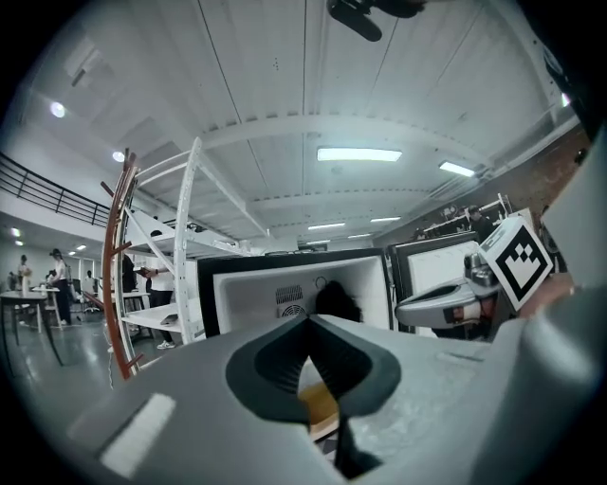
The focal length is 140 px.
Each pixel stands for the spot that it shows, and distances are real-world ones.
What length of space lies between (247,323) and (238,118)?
6.356 ft

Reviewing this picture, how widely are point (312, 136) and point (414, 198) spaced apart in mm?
3672

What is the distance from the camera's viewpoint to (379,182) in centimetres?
290.3

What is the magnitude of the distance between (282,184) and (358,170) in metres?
1.490

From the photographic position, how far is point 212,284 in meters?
0.176

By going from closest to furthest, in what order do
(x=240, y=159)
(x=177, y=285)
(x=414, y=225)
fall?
(x=177, y=285) < (x=240, y=159) < (x=414, y=225)

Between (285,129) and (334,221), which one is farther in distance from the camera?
(334,221)

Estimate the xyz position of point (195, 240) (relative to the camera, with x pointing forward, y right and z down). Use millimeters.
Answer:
(605, -531, -15)

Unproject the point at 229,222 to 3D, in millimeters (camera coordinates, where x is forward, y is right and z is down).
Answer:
(1538, -858, -244)

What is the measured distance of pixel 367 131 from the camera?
1.398 meters

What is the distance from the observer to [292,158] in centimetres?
201.4

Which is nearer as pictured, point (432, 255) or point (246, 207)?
point (432, 255)

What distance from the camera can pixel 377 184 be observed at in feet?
9.745

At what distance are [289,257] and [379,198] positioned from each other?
403.2cm

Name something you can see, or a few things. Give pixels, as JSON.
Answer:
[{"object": "container", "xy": [317, 403]}]

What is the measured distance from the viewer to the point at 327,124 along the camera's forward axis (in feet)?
4.444

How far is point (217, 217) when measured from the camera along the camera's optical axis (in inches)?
54.20

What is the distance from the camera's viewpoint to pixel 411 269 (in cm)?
30.8
